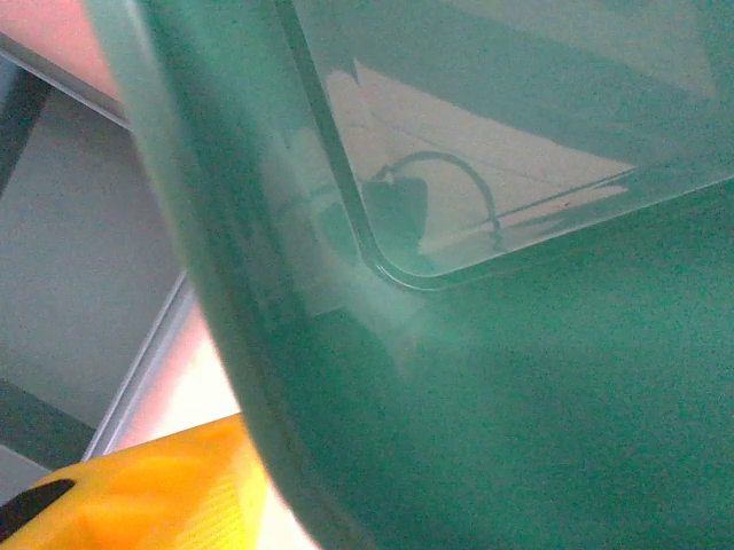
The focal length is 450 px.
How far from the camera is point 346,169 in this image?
14.8 cm

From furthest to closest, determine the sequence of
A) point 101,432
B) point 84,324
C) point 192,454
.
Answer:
1. point 84,324
2. point 101,432
3. point 192,454

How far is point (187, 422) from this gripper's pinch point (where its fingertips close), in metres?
0.095

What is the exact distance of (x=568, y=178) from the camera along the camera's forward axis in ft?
0.476

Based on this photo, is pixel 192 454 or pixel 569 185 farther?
pixel 569 185

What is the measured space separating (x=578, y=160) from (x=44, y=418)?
0.649 ft

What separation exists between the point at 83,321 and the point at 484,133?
5.87 inches

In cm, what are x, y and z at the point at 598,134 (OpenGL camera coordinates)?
(7.4, 4.5, -14.2)

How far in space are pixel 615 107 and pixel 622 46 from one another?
0.018 m

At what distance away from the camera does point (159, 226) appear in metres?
0.150

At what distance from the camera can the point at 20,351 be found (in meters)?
0.156

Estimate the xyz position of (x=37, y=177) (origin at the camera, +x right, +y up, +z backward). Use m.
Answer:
(-0.109, 0.033, -0.149)

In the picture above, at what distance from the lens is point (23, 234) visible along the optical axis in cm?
15.1

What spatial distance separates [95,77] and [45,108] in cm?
1.9

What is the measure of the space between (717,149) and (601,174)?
0.035 metres

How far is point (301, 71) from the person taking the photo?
142 mm

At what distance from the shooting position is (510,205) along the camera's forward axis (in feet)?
0.484

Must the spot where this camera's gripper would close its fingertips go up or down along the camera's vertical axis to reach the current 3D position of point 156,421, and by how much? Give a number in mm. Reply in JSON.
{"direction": "down", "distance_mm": 19}

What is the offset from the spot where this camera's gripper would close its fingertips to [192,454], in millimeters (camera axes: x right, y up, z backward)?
(-29, 5, 22)

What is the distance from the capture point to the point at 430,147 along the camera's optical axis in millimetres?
145

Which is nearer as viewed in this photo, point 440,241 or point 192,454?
point 192,454

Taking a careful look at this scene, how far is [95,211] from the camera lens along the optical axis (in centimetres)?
14.9

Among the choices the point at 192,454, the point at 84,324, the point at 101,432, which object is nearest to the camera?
the point at 192,454

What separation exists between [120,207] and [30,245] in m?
0.035

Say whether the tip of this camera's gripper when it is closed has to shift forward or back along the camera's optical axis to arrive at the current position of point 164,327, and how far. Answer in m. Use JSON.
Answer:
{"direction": "forward", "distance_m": 0.033}

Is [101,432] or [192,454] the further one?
[101,432]

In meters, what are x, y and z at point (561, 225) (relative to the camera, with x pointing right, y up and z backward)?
(0.064, 0.016, -0.147)
